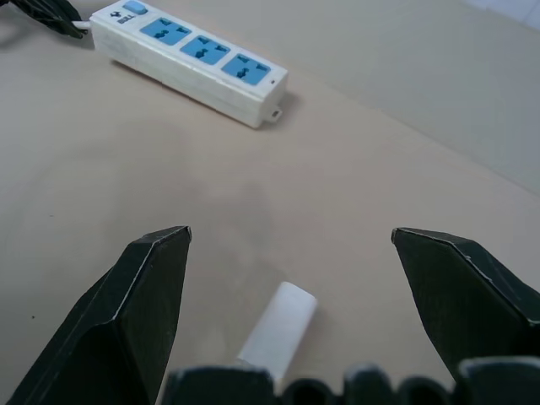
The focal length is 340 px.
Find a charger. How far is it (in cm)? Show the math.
Pixel: (278, 332)
Edges: (260, 318), (299, 342)
Span in the image = sqrt((299 - 260)^2 + (342 - 318)^2) = 46 px
Physical span ≈ 2.8 cm
Distance = focal length * physical span / span in the image = 340 * 2.8 / 46 = 20.7 cm
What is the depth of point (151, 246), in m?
0.076
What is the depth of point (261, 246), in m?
0.240
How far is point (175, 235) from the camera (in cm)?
9.0
